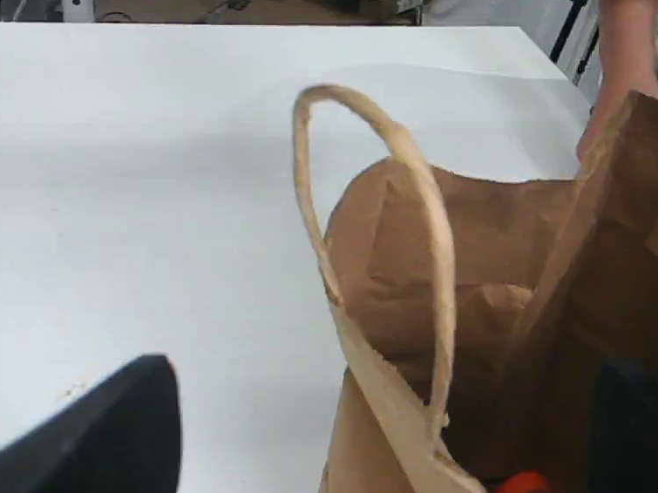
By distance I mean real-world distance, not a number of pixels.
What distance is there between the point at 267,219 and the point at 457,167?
0.206 metres

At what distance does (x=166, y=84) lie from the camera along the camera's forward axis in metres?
0.857

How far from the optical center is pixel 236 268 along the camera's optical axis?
2.067 ft

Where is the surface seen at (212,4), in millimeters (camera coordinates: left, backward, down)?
(425, -2927, -886)

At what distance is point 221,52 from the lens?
92.4 centimetres

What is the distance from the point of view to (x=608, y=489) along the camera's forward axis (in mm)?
111

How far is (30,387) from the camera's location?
0.526 metres

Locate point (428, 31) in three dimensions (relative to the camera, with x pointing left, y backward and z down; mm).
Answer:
(-130, -1026, -281)

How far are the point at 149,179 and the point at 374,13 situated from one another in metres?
2.269

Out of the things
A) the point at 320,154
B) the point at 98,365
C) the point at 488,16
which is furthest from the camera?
the point at 488,16

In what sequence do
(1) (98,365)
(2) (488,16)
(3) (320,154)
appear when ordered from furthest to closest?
(2) (488,16) > (3) (320,154) > (1) (98,365)

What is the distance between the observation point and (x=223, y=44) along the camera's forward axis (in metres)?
0.942

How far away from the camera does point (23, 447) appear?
0.090 m

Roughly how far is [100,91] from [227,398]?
43.3cm

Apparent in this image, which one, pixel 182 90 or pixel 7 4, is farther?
pixel 7 4

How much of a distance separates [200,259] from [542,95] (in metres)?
0.479

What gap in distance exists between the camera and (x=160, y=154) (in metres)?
0.750

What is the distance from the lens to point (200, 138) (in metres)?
0.774

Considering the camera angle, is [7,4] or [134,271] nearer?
[134,271]

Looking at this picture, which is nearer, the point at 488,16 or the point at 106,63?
the point at 106,63

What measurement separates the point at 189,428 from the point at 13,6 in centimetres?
260.5

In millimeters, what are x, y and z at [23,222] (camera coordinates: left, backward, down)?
(243, -657, -20)

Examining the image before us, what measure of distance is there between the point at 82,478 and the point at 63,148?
70.2cm
